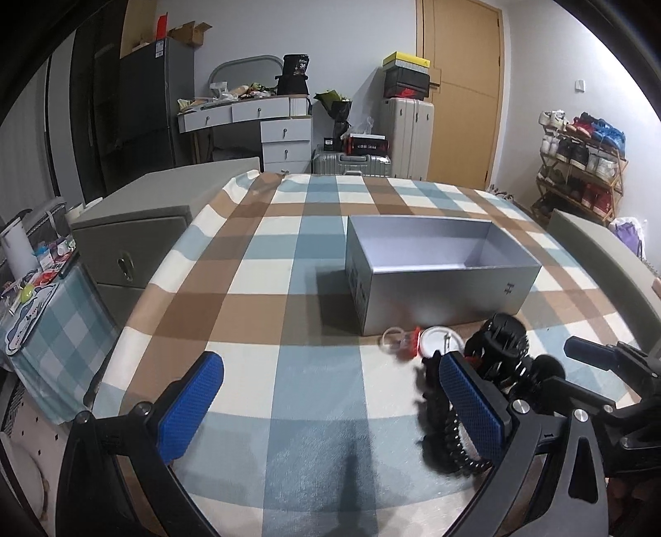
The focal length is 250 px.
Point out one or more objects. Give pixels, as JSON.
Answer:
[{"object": "checked cloth", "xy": [67, 336]}, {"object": "open silver box", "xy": [438, 265]}]

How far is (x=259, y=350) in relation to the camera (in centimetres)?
19.2

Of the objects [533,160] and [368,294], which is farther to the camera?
[533,160]

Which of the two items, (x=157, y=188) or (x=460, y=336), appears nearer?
(x=460, y=336)

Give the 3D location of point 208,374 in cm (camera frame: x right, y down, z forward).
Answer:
(-5.1, 3.8, 9.2)

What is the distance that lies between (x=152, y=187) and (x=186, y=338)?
473 mm

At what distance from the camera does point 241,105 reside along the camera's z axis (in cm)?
129.1

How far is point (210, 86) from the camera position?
1.251 m

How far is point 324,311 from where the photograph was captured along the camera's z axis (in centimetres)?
22.9

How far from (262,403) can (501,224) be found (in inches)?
19.89

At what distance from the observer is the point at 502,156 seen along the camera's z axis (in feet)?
6.074

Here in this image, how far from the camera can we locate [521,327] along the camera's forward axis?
15.4cm

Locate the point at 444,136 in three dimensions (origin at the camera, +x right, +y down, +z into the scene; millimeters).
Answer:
(1015, -1301, 1842)

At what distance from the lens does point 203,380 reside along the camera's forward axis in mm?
87

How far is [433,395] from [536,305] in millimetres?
201

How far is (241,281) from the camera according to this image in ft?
0.852

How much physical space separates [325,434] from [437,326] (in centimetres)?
13.2

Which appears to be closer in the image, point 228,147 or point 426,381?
point 426,381
